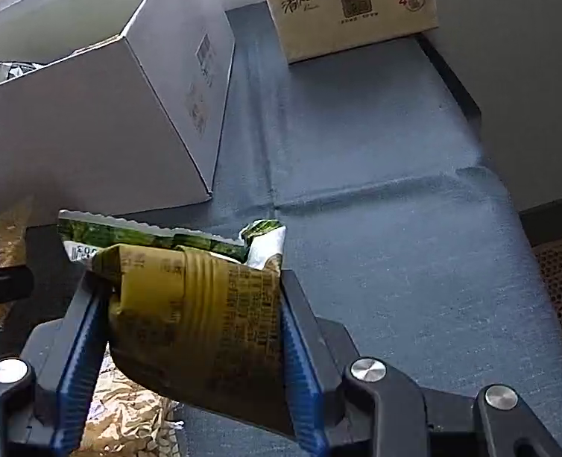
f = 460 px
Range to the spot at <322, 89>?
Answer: approximately 32.9cm
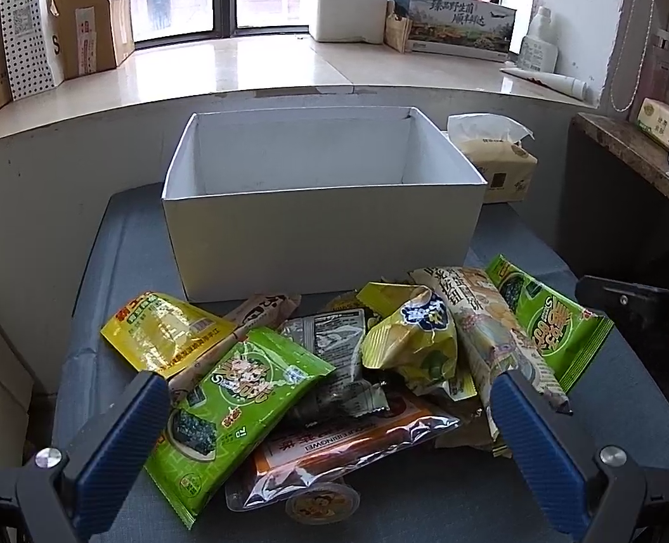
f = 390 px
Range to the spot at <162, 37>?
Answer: approximately 82.9cm
